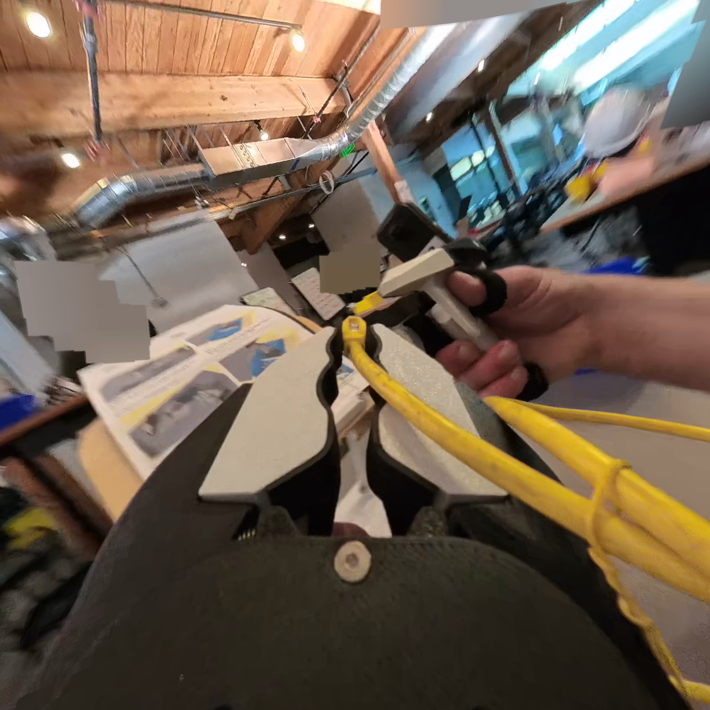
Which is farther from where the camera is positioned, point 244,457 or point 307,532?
point 307,532

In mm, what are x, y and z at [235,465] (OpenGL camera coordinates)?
(-28, -25, -69)

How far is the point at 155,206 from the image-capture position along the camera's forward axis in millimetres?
3472

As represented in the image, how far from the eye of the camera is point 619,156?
133.3cm

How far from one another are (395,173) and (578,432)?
4.881 meters

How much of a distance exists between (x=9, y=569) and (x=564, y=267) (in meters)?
4.749

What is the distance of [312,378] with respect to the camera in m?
0.095

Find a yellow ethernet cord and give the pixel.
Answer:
(442, 426)

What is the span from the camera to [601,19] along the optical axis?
4.459 metres

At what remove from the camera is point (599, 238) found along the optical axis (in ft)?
9.801

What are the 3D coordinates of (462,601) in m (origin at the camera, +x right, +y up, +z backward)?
(0.016, -0.037, -0.045)

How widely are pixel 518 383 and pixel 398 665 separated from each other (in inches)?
7.93

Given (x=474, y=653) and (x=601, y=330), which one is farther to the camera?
(x=601, y=330)

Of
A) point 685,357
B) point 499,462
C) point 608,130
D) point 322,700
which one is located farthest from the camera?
point 608,130

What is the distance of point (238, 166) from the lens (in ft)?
10.523

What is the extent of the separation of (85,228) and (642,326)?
3930mm

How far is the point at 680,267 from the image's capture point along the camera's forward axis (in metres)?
1.414

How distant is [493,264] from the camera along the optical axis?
4.174m
